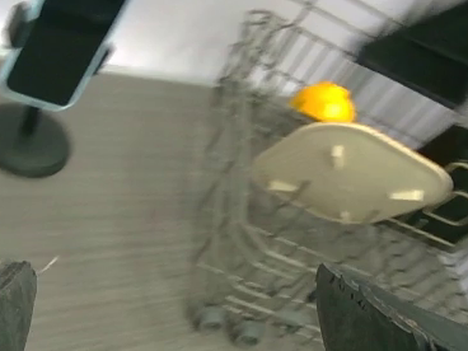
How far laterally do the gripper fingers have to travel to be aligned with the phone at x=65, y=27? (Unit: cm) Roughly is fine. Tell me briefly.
That's 10 cm left.
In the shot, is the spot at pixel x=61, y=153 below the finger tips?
No.
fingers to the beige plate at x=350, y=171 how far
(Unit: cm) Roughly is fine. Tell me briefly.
44 cm.
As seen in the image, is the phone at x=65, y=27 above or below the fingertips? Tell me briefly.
In the image, the phone at x=65, y=27 is above the fingertips.
